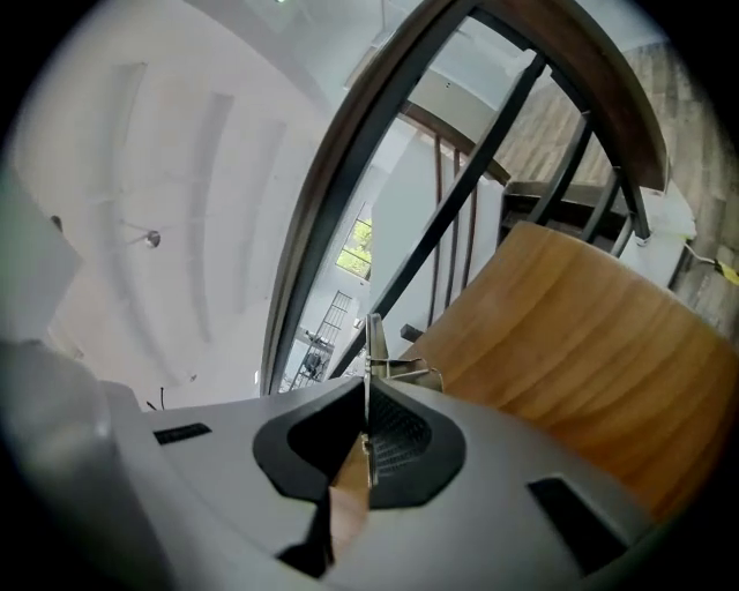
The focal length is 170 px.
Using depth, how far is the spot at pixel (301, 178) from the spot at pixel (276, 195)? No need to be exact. Looks like 4 feet.
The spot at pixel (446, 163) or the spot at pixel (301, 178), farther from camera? The spot at pixel (301, 178), I'd say.
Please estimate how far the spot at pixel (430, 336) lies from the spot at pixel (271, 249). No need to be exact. Close to 19 feet.
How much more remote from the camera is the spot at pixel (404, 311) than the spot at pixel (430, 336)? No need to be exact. Estimated 6 feet.
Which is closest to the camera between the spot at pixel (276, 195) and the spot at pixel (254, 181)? The spot at pixel (254, 181) is the nearer one.
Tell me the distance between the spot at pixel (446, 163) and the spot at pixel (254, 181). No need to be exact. Around 12 feet.
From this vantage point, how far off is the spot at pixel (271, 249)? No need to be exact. Somewhere near 17 feet.
